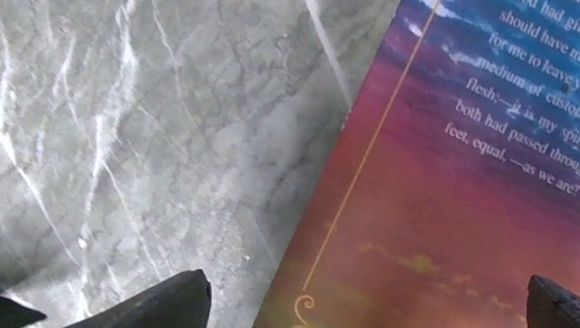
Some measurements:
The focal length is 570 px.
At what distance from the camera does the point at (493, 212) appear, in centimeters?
14.6 centimeters
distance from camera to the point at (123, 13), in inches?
7.4 inches
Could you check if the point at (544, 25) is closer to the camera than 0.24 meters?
yes
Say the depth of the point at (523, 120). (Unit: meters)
0.143 meters
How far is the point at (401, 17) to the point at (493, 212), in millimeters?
56 millimeters
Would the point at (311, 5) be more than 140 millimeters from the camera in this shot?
yes
